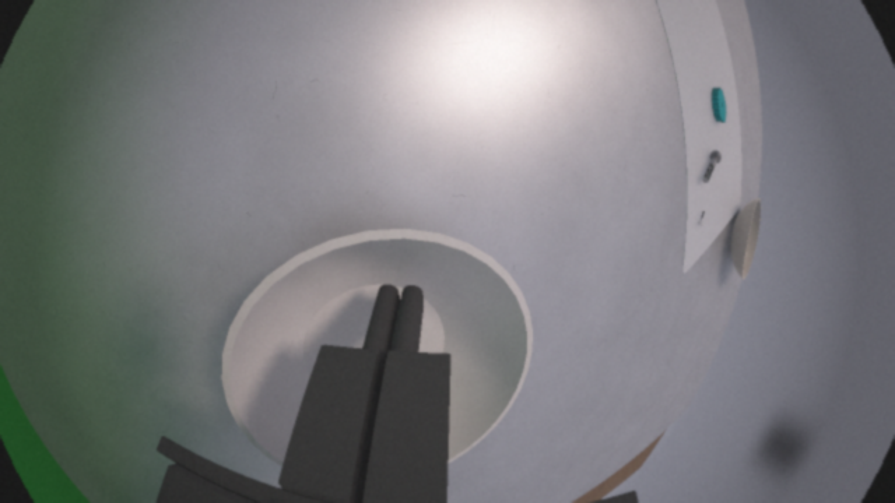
[request] Teleop here — fingers closer to the bowl near (340,310) or the spot at pixel (442,140)? Use a full sentence.
[reply] From the fingertips, the nearer of the bowl near (340,310) and the spot at pixel (442,140) is the bowl near (340,310).
[request] What is the forward (approach-axis) distance from the jaw tips to the gear? Use a full sentence.
[reply] The forward distance from the fingertips along the gripper's pointing direction to the gear is 20.8 centimetres.
[request] Is the bolt near (713,159) leftward or rightward of the gripper? Use a full sentence.
[reply] The bolt near (713,159) lies to the gripper's right.
[request] Where is the gear left-right relative to the gripper fingers, and how far? Use a full sentence.
[reply] Seen from the wrist camera, the gear is offset from the fingertips by 33.2 centimetres right.
[request] fingertips to the spot at pixel (306,139) under 10 centimetres? Write 1 for yes and 0 for no.
[reply] 1
[request] sideways offset the spot at pixel (620,83) vs gripper
Use a full sentence.
[reply] Measured left/right from the fingertips, the spot at pixel (620,83) sits 13.3 centimetres right.
